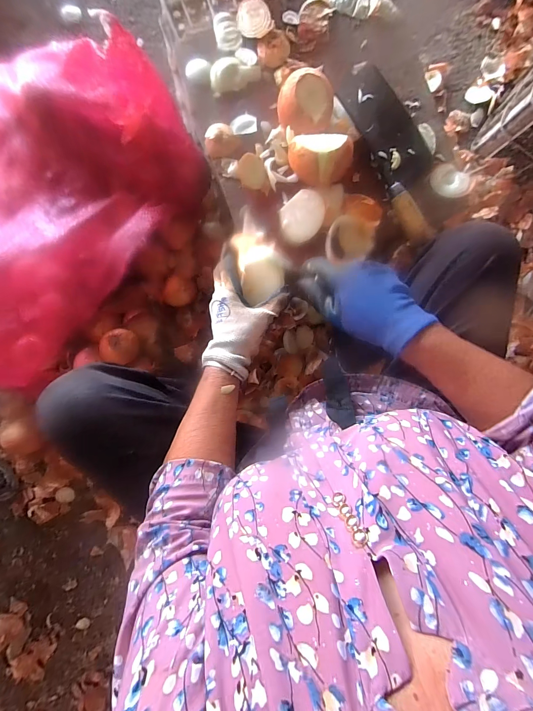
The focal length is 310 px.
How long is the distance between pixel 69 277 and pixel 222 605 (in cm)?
57.0

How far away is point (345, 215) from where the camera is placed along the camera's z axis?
17.35 inches

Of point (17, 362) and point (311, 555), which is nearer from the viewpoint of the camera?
point (311, 555)

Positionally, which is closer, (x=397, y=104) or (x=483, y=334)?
(x=483, y=334)

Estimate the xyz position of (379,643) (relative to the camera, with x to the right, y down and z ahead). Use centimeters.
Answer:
(5.8, 14.7, 15.6)

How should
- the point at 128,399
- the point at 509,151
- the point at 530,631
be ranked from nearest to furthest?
the point at 530,631, the point at 128,399, the point at 509,151

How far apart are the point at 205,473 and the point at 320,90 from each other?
0.494 metres

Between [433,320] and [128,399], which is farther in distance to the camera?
[128,399]

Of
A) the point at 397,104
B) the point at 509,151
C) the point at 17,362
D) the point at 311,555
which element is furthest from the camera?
the point at 509,151

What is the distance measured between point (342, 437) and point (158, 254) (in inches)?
21.08

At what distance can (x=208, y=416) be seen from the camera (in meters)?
0.344

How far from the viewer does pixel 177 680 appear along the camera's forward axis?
172mm

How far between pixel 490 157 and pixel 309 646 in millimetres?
945

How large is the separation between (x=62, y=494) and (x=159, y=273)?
1.917 feet

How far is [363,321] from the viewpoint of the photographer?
33.2 cm

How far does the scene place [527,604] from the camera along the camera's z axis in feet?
0.492

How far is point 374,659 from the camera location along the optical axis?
0.152m

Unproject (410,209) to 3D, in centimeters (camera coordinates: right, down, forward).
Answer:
(20.6, -20.9, 43.7)

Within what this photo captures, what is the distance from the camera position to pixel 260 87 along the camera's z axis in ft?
1.464

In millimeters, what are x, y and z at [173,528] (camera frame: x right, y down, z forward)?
(-86, 159, 282)

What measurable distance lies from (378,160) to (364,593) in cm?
51.6

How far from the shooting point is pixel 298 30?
449 millimetres

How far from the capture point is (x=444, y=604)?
16.3cm
